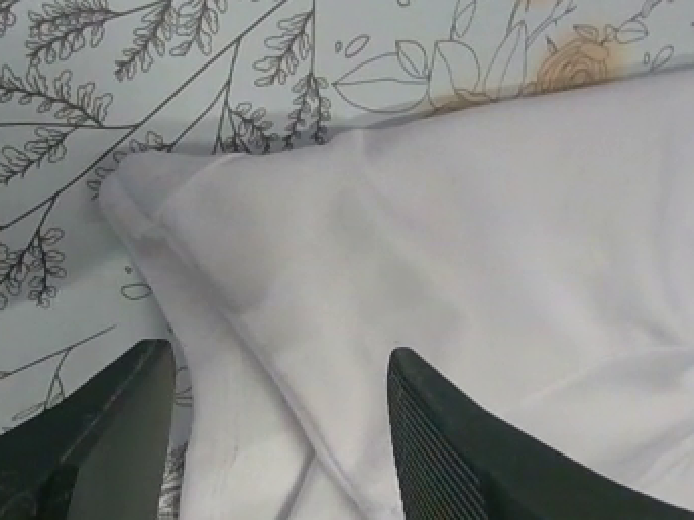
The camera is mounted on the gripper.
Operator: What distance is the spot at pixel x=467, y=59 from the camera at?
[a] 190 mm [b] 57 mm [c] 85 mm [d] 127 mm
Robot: [a]
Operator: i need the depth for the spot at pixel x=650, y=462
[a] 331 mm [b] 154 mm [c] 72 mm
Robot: [a]
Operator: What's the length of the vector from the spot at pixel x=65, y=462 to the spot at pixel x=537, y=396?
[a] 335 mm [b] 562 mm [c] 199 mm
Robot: [c]
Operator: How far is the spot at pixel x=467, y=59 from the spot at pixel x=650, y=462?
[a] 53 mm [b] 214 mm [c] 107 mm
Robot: [b]
